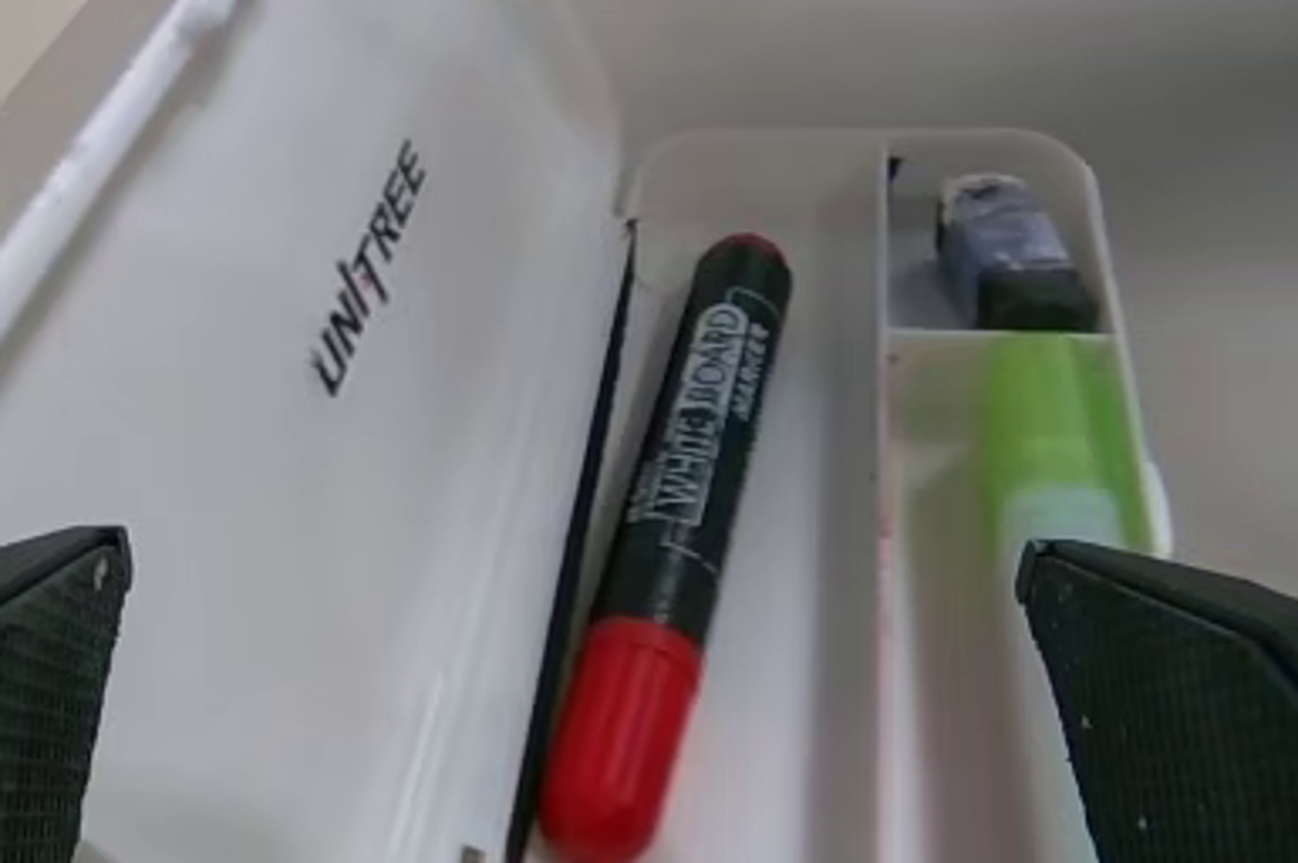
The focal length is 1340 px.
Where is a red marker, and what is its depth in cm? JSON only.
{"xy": [608, 777], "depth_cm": 17.5}
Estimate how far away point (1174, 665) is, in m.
0.082
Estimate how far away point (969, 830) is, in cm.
17.5
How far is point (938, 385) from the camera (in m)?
0.223
